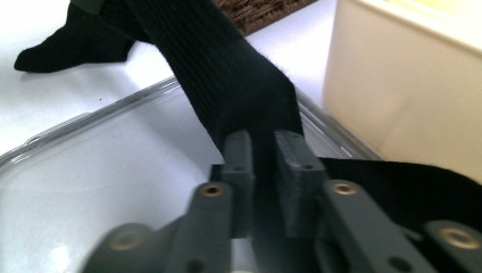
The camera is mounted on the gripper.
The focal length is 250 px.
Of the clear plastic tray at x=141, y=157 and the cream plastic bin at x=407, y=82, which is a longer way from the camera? the clear plastic tray
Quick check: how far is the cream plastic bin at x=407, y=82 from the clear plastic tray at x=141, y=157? 141 millimeters
